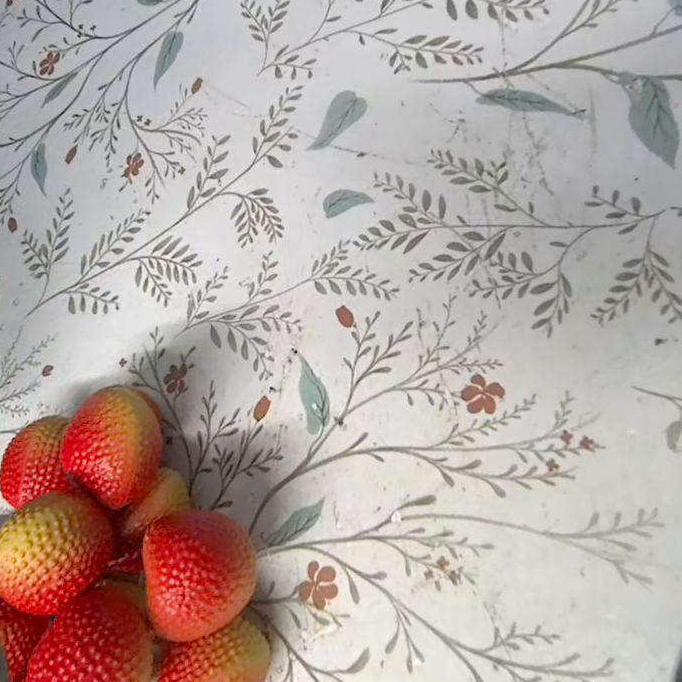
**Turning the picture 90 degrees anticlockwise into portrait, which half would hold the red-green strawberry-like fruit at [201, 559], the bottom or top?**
Bottom.

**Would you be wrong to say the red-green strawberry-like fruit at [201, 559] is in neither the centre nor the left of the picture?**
Yes.

